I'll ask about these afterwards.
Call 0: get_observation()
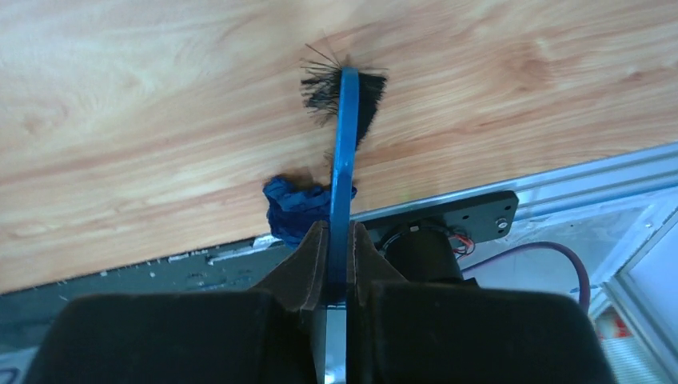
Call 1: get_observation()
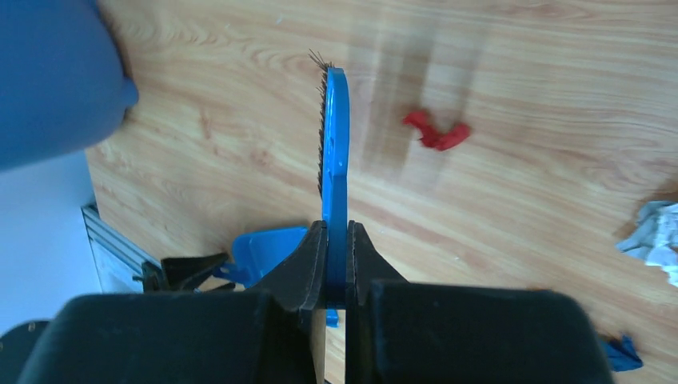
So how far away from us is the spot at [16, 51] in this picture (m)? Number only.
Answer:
0.340
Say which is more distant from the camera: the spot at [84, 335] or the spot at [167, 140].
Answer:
spot at [167, 140]
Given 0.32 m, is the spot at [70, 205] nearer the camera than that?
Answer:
no
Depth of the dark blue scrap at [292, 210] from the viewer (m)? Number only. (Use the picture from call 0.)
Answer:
0.279
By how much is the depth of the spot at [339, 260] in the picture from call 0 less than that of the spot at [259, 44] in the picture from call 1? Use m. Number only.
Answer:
0.213
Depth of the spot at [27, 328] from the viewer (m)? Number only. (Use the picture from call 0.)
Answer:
0.390
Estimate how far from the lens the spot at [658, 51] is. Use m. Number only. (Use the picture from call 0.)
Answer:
0.225
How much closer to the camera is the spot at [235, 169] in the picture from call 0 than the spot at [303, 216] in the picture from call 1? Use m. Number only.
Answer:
0.105
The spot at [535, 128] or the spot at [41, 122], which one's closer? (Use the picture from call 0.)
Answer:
spot at [41, 122]
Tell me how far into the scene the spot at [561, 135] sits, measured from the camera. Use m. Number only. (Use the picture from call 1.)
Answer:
0.214
